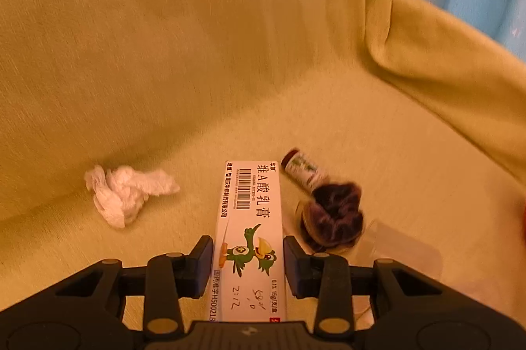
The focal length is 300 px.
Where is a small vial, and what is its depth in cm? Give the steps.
Position in the image: (302, 168)
Edge pixels: (294, 182), (312, 162)
Apparent size = √((312 - 294)² + (182 - 162)²) = 27 px
Actual size ≈ 2.3 cm
Depth = focal length × actual size / apparent size = 300 × 2.3 / 27 = 25.6 cm
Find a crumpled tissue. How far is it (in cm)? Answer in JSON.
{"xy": [123, 192], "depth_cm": 20.8}
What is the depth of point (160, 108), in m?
0.232
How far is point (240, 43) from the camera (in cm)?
26.7
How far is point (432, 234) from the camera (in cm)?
26.3
